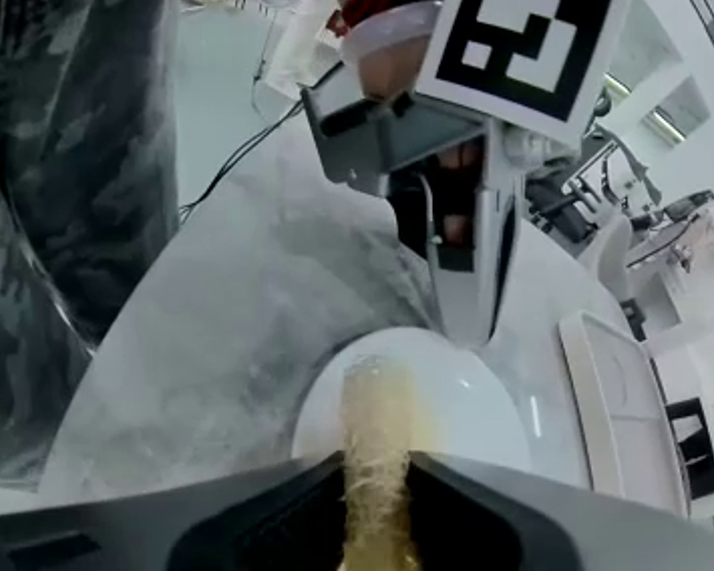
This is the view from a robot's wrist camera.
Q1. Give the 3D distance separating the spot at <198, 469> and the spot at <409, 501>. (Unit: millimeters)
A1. I get 85 mm.

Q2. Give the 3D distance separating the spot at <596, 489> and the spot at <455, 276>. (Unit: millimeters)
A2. I get 234 mm.

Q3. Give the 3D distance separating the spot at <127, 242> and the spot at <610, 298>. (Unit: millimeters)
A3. I get 690 mm.

